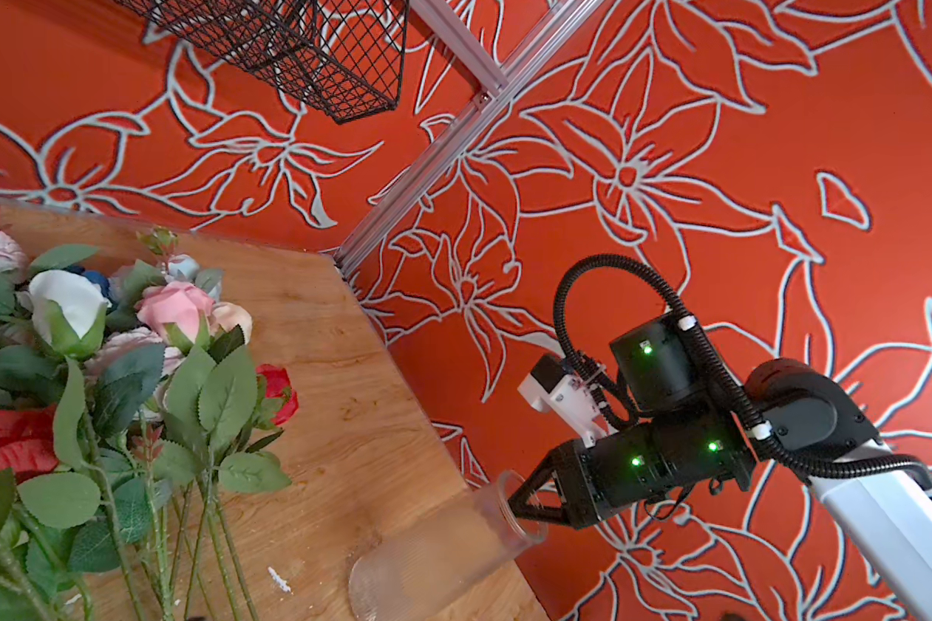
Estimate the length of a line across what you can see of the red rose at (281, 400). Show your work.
True size ≈ 5.7 cm
Edge pixels: (271, 366), (288, 420)
Size in the image = √((288 - 271)² + (420 - 366)²) = 57 px
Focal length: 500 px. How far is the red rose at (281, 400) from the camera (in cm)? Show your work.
Depth = focal length · true size / size in the image = 500 · 5.7 / 57 = 50.0 cm
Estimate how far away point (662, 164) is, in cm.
71.4
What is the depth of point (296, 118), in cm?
63.2
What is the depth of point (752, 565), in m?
0.694
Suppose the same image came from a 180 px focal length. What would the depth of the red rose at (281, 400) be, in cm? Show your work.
Depth = focal length · true size / size in the image = 180 · 5.7 / 57 = 18.0 cm
